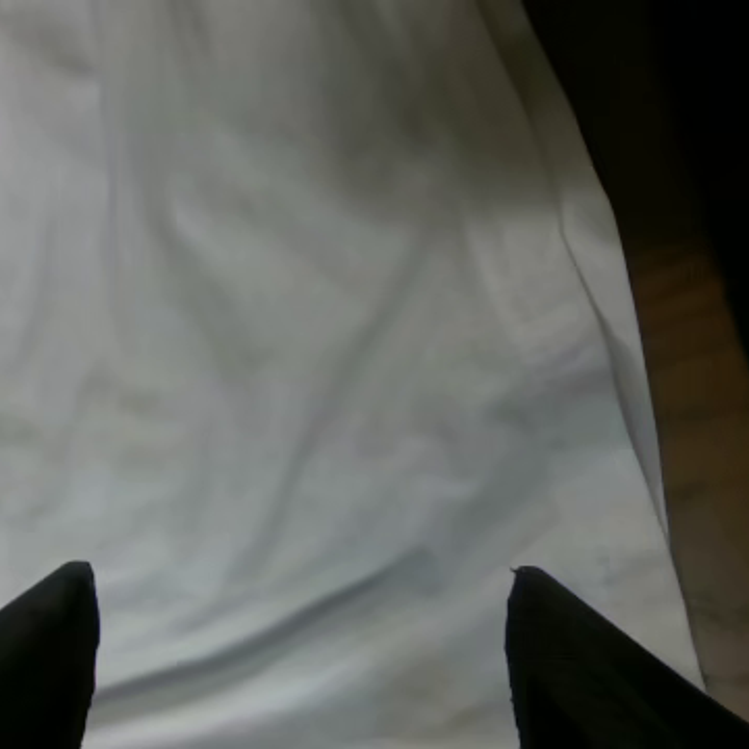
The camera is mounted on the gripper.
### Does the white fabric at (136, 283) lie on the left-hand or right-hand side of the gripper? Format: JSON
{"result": "left"}

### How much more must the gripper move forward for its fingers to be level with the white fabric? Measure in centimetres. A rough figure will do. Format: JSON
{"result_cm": 12}

